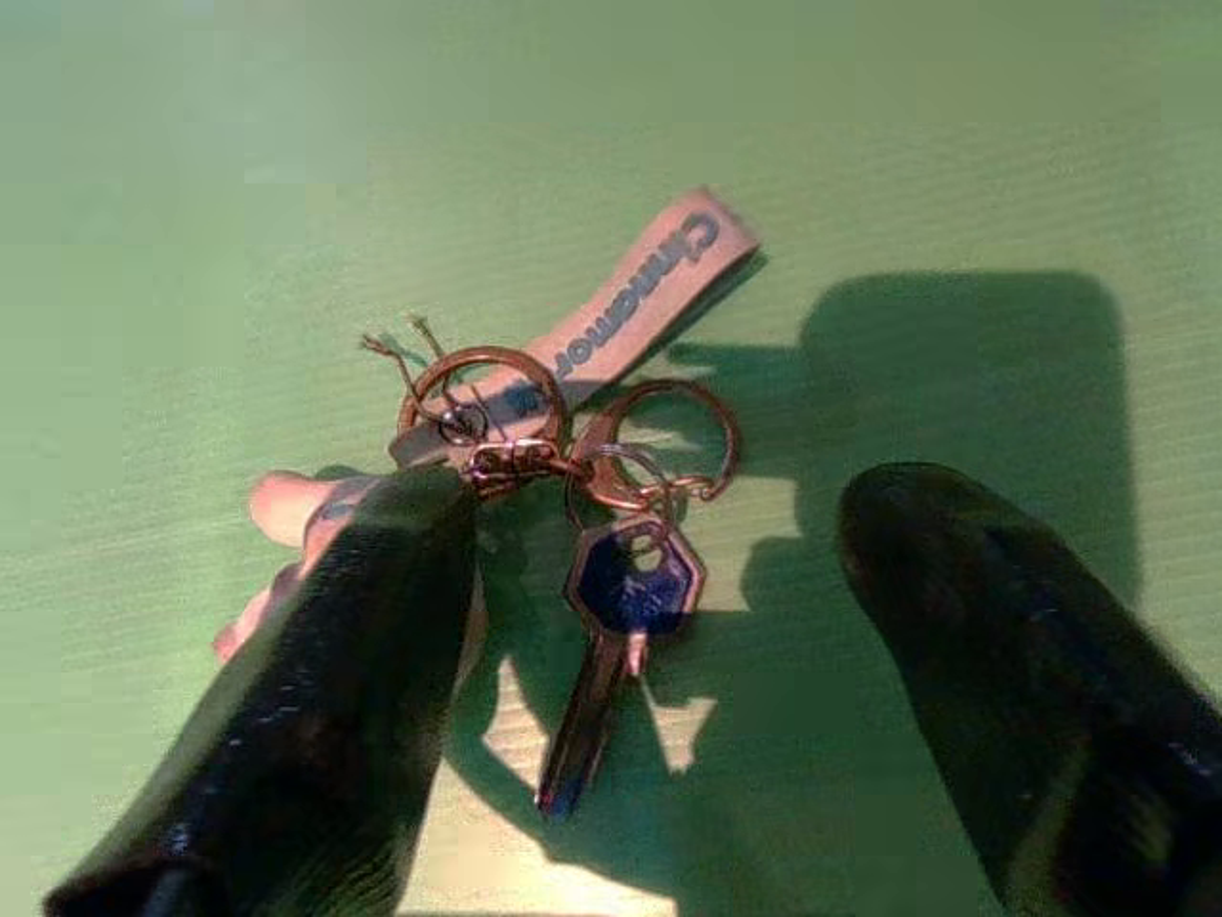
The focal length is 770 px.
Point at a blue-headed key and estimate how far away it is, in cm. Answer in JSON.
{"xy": [625, 602], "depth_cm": 11.1}
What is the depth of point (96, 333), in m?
0.136
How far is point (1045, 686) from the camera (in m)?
0.063
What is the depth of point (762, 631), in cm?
11.3
